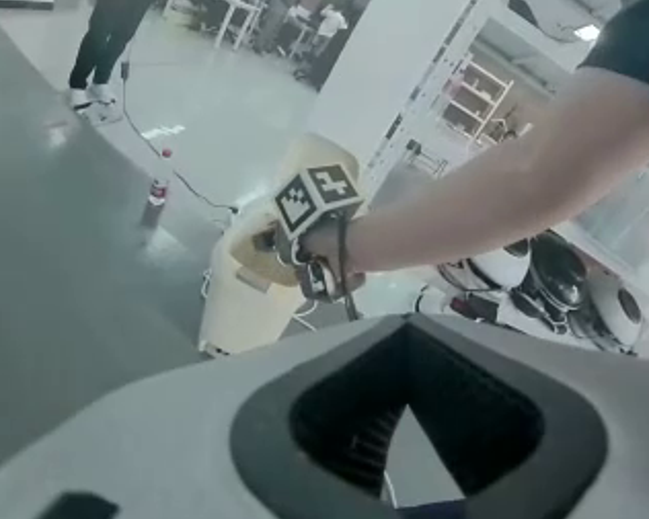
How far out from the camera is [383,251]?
35.1cm

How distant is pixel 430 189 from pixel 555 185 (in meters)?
0.13

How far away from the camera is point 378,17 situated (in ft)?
1.98

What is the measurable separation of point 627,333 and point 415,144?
1.19 meters

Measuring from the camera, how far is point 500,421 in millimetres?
72

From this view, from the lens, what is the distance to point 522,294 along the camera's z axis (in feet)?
3.49

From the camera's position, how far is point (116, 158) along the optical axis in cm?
121.7

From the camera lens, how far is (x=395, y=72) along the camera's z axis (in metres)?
0.67

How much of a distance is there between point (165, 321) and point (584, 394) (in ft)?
3.27

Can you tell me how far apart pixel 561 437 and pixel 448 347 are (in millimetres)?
43

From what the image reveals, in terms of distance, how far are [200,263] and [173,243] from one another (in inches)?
4.74

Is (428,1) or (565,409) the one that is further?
(428,1)

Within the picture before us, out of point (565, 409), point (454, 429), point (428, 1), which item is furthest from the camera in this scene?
point (428, 1)

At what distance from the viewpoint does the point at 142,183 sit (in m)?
1.19

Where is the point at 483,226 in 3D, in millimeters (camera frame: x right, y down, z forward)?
(160, -28, 288)

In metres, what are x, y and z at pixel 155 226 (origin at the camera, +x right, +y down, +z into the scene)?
(-0.604, -0.091, 1.087)

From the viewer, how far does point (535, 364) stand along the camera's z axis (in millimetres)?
73

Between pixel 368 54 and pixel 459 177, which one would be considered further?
pixel 368 54

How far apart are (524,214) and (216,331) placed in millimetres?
708

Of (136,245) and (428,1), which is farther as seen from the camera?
(136,245)

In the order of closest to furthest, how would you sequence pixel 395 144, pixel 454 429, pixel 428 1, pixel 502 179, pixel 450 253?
1. pixel 454 429
2. pixel 502 179
3. pixel 450 253
4. pixel 428 1
5. pixel 395 144

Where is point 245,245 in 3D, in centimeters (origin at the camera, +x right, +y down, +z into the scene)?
(-16.6, -2.7, 66.9)

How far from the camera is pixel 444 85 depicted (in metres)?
0.72
